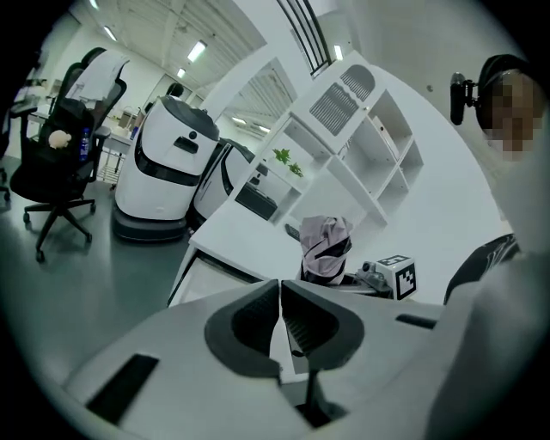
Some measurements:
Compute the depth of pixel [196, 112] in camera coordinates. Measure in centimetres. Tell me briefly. Pixel [196, 112] sits 57.2 cm from the camera.
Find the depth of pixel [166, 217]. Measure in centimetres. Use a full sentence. Seen from the camera, pixel [166, 217] lies at a depth of 83.3 cm.
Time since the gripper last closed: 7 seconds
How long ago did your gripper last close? My gripper last closed 7 seconds ago.
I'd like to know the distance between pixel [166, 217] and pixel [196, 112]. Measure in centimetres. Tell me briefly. The estimated distance from pixel [196, 112] to pixel [166, 217] is 78.4 cm.
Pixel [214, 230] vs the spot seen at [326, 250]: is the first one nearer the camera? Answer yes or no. no
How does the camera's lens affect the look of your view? The view is strongly curved like a fisheye image, with dark, blacked-out corners.
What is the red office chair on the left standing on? The chair is black, not red; it's on a dark floor.
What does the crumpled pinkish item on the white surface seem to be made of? It seems to be made of soft fabric.
